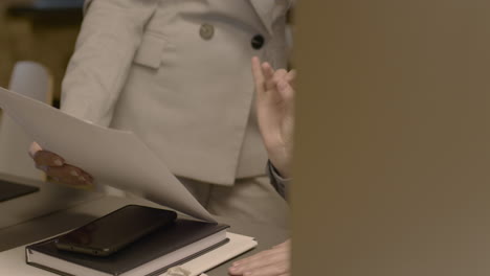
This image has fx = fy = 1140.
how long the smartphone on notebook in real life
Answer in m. approximately 0.14 metres
